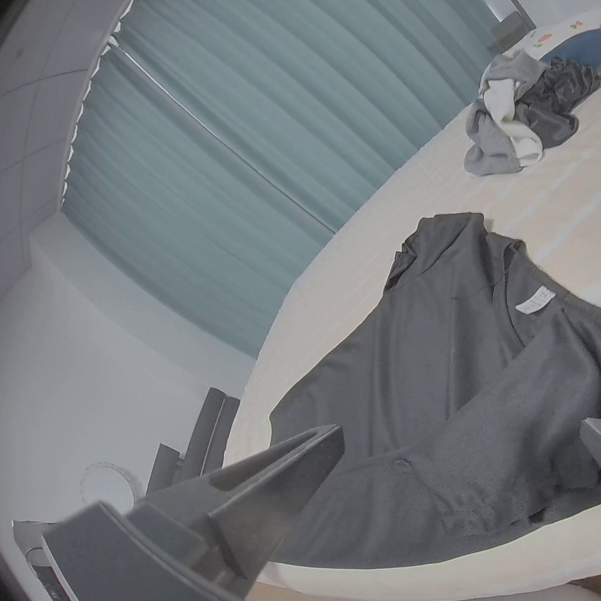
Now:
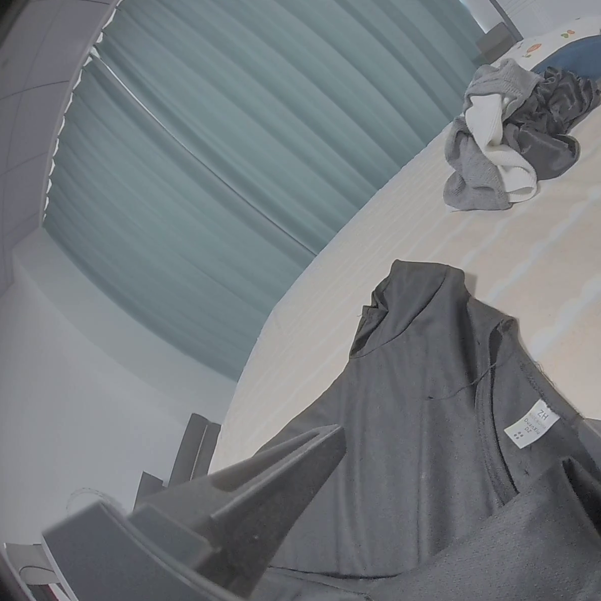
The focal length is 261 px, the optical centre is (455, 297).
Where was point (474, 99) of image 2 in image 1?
[491, 83]
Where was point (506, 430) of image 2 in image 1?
[517, 307]
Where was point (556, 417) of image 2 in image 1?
[553, 295]
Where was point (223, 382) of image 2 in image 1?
[241, 357]
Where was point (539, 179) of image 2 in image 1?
[544, 148]
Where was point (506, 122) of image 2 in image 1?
[518, 102]
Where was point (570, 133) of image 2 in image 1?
[572, 111]
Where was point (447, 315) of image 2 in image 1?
[470, 244]
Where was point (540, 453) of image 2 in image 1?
[542, 319]
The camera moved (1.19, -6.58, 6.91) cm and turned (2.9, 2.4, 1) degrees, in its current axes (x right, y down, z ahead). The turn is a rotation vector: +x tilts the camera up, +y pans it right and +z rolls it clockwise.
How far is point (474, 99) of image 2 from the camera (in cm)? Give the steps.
Match in image 1: (491, 83)
Lens distortion: too large to triangulate
Depth by eye: about 30.4 cm
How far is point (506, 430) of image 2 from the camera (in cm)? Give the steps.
Match in image 1: (517, 307)
Lens distortion: too large to triangulate
Depth by eye: about 15.7 cm
